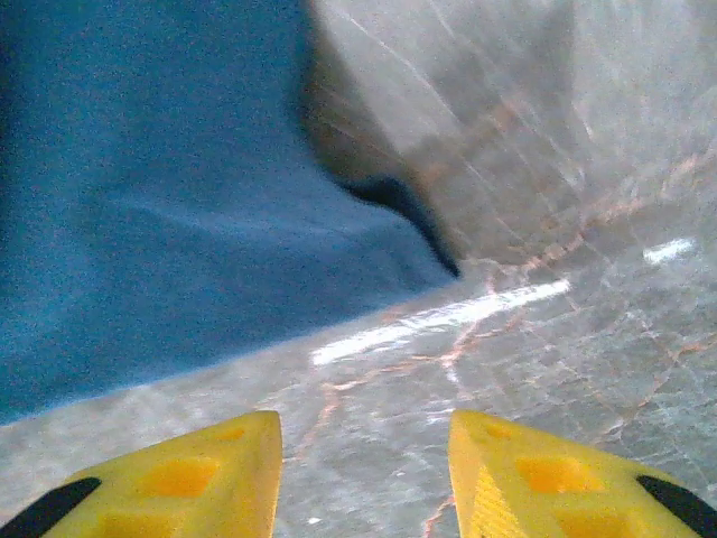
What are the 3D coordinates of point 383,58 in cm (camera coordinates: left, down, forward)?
(-0.5, -5.3, 11.2)

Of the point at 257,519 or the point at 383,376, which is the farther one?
the point at 383,376

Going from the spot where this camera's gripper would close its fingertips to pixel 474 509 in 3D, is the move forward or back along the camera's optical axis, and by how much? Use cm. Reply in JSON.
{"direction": "back", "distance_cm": 1.8}

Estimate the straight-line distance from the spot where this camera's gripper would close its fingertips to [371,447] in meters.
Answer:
0.085

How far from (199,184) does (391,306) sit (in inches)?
2.89

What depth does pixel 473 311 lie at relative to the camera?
134mm

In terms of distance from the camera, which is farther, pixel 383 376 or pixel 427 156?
pixel 383 376

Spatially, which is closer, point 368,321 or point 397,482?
point 368,321

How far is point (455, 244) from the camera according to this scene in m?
0.127

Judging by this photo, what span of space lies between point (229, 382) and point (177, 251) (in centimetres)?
5.9

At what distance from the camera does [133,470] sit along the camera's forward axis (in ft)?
0.216

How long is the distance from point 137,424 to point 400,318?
0.150 m

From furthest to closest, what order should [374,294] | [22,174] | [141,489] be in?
[22,174] > [374,294] > [141,489]

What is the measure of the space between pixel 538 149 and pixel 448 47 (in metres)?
0.034

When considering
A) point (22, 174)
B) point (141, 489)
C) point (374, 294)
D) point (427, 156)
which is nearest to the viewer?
point (141, 489)

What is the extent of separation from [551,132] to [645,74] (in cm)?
2.2

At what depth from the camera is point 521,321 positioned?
0.430 feet

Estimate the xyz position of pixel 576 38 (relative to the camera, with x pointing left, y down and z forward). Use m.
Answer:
(-0.049, -0.052, 0.099)

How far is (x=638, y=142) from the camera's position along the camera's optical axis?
0.341 ft

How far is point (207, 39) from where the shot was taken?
0.398ft

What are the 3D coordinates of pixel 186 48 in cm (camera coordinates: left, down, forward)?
(5.0, -6.2, 12.4)

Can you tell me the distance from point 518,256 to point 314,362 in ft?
0.268

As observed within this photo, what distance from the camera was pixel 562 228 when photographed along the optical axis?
0.383 feet

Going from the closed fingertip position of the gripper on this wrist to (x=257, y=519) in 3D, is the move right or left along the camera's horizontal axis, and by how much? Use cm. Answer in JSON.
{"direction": "left", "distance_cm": 1.9}

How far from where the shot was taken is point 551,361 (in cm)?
13.4

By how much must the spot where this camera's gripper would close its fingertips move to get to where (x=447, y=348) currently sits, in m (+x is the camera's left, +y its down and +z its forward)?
(-0.027, -0.008, 0.049)

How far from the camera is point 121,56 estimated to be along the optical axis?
13.1 cm
